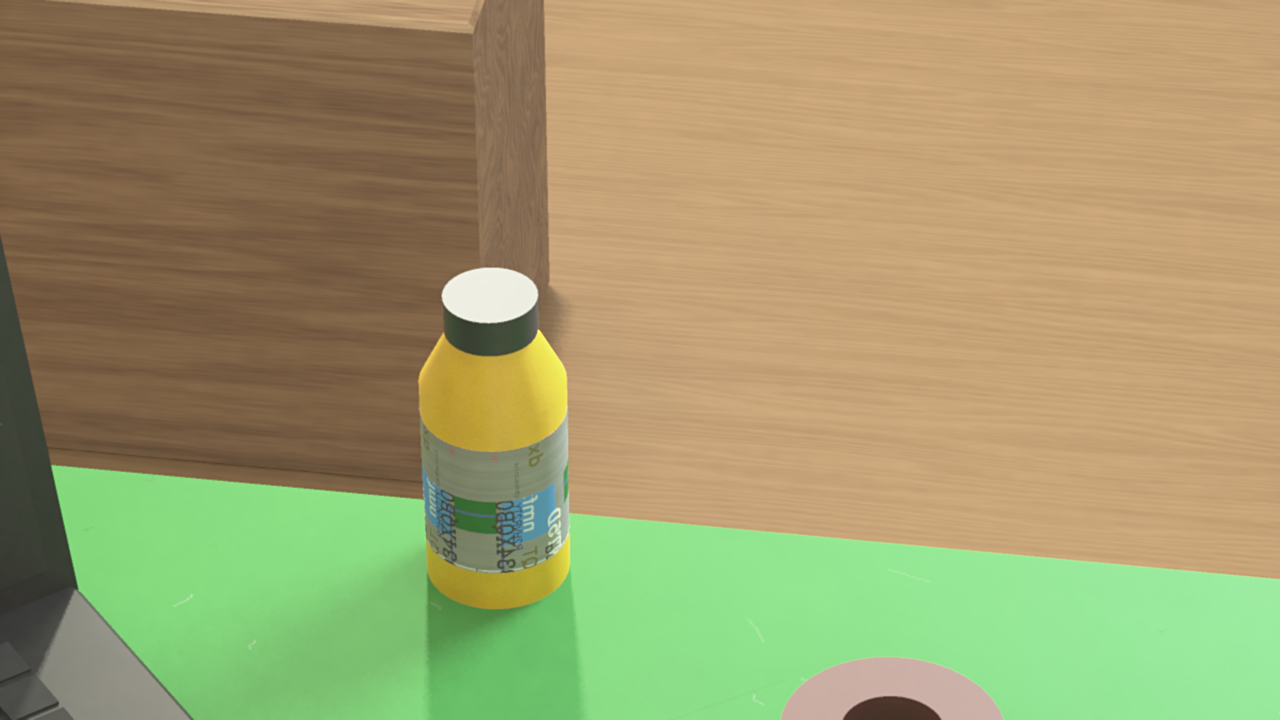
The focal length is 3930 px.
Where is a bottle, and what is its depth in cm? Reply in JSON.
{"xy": [494, 447], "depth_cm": 123.8}
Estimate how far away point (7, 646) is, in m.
1.242
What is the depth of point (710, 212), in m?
3.075
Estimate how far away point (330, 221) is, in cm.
267.1
